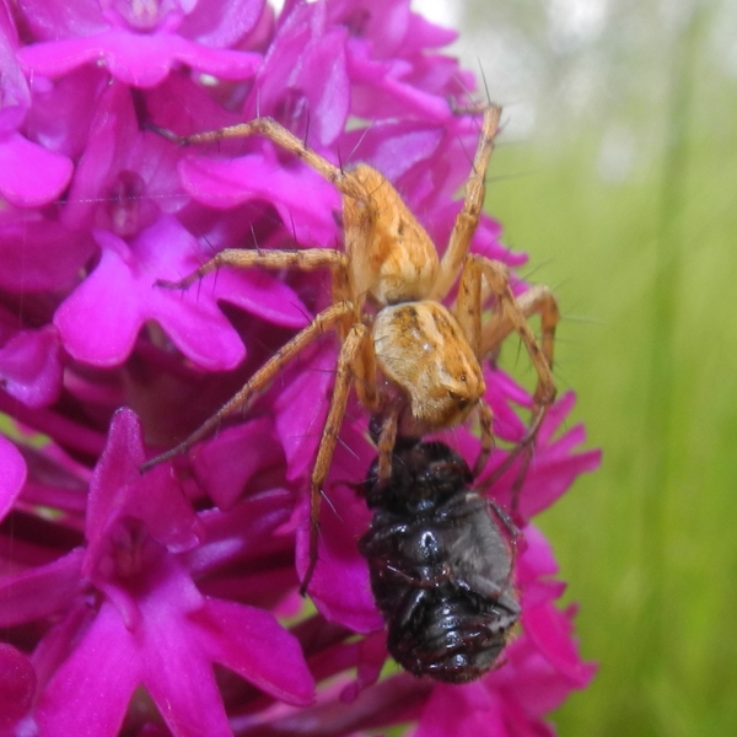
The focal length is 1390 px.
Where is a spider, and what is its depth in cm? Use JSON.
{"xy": [396, 313], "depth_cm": 4.2}
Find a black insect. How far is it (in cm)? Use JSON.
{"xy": [440, 564], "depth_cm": 3.6}
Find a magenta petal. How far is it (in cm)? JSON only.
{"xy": [177, 311], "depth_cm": 3.4}
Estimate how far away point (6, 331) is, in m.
0.04
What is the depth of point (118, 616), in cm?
3.5
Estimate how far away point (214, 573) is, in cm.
3.8
